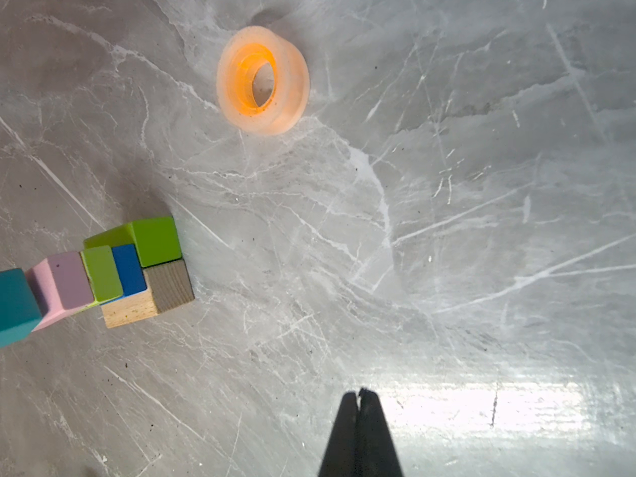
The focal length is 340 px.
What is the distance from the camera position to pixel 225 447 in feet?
0.883

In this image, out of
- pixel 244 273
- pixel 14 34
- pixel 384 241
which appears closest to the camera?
pixel 384 241

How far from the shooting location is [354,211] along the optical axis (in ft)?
0.606

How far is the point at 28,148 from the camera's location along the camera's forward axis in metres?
0.356

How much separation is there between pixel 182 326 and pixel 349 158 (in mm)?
180

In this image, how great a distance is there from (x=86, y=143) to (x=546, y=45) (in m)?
0.337

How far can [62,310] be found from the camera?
0.661 ft

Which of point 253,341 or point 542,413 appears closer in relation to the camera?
point 542,413

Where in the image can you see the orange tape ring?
[262,79]

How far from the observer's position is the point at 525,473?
15.8 cm

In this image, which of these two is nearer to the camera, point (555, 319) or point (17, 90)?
point (555, 319)

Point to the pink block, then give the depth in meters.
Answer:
[61, 283], 0.203 meters

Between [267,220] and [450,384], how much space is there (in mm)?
135

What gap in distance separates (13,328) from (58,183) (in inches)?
7.35

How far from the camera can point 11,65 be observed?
0.350 metres

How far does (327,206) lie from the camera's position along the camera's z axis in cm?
19.3

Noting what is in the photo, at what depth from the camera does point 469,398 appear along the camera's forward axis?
0.167 m

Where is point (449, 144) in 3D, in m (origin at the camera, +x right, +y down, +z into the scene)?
(0.063, -0.042, 0.153)

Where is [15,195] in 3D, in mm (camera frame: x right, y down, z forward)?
(-300, -42, 382)
